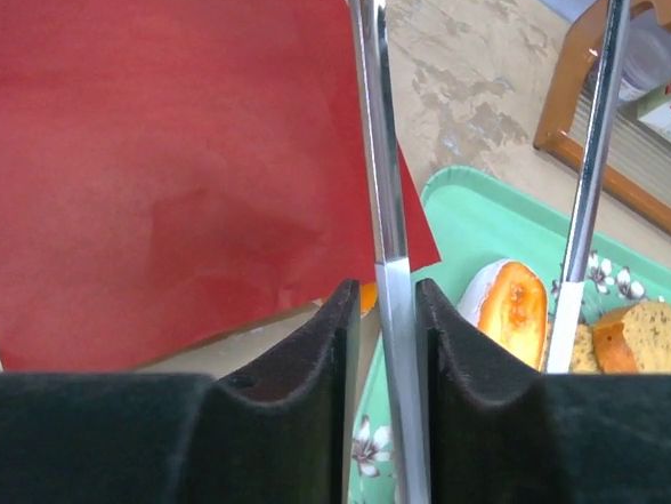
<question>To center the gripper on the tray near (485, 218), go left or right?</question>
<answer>right</answer>
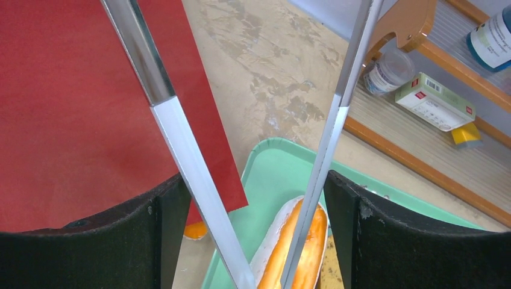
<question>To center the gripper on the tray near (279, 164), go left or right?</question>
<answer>right</answer>
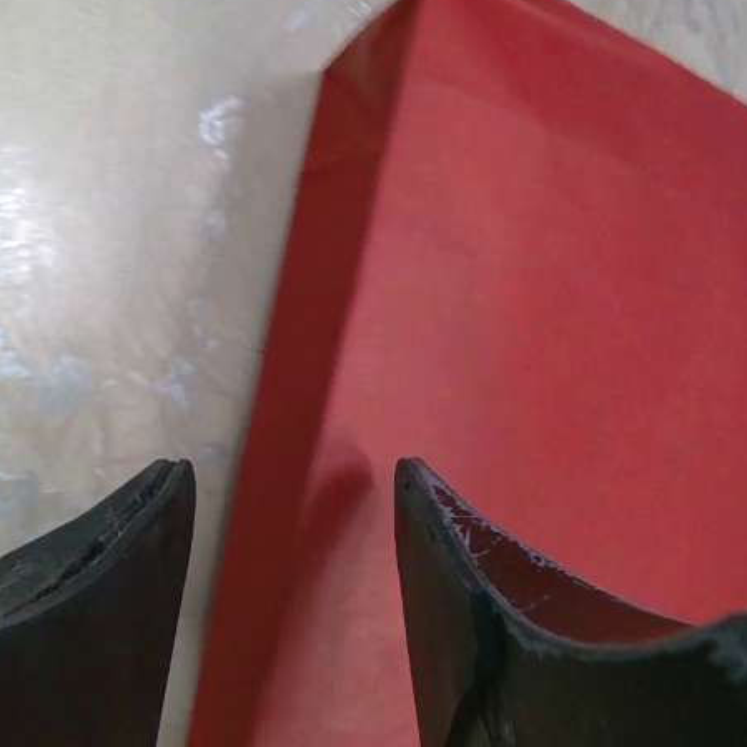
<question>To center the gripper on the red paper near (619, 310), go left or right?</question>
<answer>right</answer>
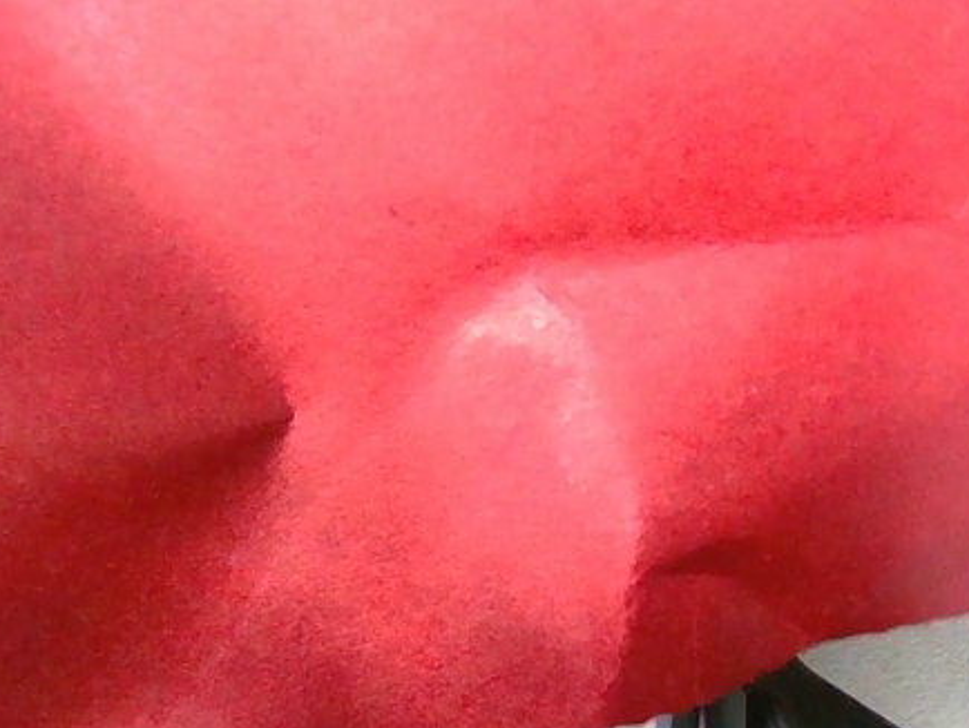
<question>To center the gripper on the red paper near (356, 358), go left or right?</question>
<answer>left</answer>
